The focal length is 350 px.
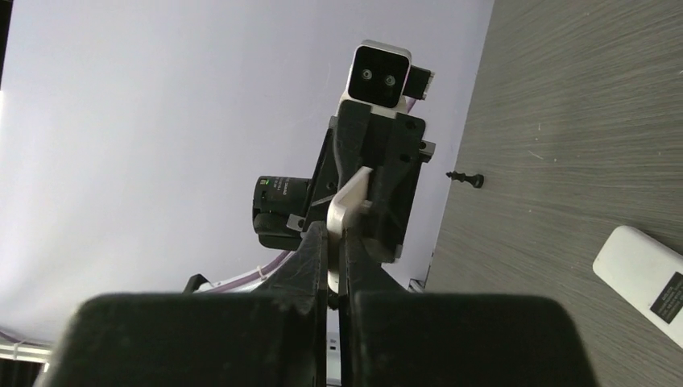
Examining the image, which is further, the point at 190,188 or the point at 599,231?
the point at 190,188

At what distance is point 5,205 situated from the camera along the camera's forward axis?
0.75 m

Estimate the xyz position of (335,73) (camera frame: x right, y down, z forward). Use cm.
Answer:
(-1.8, -26.6, 76.7)

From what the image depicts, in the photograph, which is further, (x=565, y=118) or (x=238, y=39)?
(x=238, y=39)

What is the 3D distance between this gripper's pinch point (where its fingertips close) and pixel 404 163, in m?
0.09

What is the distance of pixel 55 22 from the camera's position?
0.72 metres

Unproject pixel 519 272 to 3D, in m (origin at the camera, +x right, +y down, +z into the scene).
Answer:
(0.234, 0.103, 0.462)

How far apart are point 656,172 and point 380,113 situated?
258 millimetres

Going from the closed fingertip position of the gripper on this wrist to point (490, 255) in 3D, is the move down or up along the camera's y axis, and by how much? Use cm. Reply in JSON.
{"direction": "down", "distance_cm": 7.7}

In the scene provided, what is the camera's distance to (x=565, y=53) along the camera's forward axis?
0.46 metres

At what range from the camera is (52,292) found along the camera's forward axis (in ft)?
2.55

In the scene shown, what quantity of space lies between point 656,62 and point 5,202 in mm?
1127

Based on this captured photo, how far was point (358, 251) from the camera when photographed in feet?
0.36

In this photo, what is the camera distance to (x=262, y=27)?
2.438ft

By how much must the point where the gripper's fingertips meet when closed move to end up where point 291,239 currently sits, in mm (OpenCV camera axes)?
(-46, 26, 181)

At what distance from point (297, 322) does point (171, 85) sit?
83.0 centimetres

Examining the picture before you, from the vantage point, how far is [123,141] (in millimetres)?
750

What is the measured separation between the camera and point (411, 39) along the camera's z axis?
30.48 inches

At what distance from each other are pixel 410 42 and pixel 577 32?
386mm

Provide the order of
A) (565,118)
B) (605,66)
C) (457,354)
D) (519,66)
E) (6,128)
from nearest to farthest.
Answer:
1. (457,354)
2. (605,66)
3. (565,118)
4. (519,66)
5. (6,128)

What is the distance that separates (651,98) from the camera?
0.33 m

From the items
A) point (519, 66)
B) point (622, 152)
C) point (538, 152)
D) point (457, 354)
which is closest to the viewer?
point (457, 354)

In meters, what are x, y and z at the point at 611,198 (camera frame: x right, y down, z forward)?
(0.269, 0.004, 0.346)

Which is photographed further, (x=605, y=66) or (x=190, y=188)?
(x=190, y=188)

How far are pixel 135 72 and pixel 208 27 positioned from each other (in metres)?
0.18

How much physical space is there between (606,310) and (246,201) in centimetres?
65.6

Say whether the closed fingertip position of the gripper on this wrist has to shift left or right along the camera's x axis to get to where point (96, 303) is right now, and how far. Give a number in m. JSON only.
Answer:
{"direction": "left", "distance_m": 0.021}
